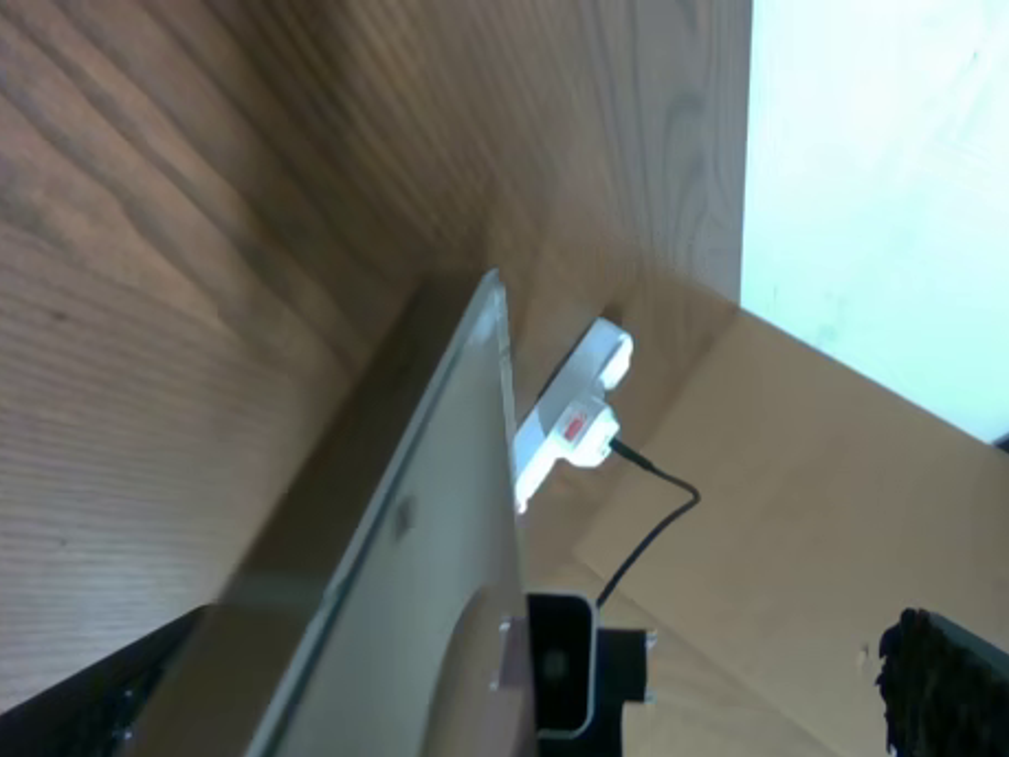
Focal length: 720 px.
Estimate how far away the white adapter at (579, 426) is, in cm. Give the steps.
True size ~ 6.3 cm
Endpoints: (538, 399), (608, 445)
Size in pixels = sqrt((608 - 538)**2 + (445 - 399)**2) = 84 px
Depth = focal length * true size / size in pixels = 720 * 6.3 / 84 = 54.0 cm
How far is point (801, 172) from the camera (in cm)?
61.8
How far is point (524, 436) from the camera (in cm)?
54.0
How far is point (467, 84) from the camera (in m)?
0.285
